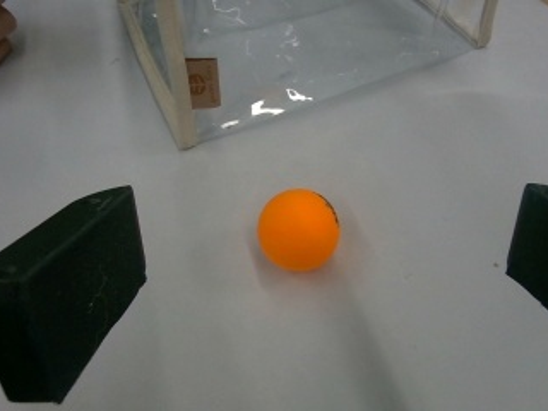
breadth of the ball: 1.5 inches
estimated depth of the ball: 6.6 inches
